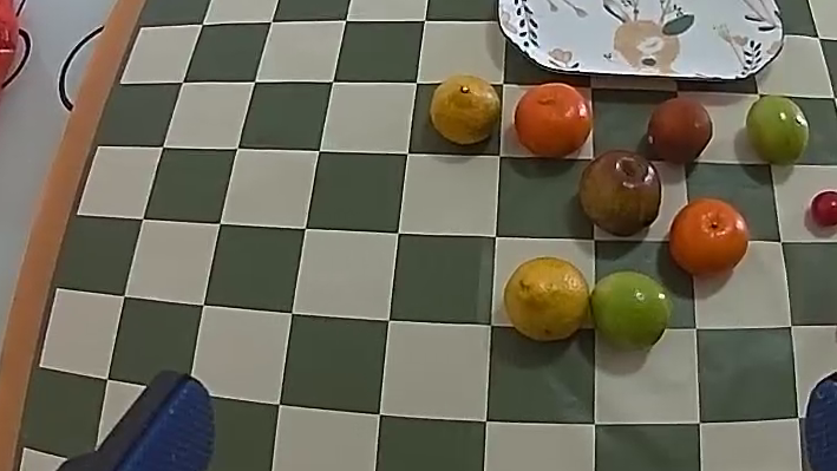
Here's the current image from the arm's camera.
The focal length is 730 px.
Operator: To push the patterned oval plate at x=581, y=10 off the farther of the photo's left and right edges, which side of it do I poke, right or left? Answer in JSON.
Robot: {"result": "right"}
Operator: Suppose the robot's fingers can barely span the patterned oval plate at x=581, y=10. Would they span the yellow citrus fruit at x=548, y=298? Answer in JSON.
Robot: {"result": "yes"}
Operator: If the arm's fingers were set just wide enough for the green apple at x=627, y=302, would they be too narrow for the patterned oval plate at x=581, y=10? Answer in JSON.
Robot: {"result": "yes"}
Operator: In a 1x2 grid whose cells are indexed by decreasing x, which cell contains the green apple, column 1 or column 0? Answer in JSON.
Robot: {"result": "column 0"}
